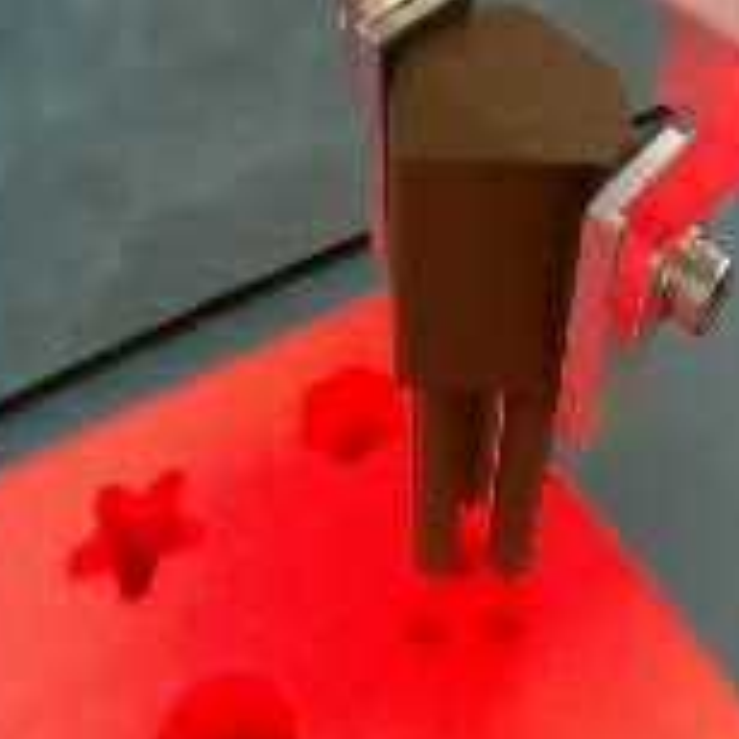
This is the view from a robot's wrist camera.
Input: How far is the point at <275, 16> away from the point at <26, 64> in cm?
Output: 11.4
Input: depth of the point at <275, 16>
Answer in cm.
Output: 38.9
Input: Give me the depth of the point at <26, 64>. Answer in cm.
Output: 35.2
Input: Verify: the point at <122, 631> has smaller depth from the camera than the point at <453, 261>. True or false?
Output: false
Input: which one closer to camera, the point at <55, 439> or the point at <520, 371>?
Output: point at <520, 371>
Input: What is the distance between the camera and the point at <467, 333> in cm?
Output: 14.4
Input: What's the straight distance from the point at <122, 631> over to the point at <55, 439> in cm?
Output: 14.2
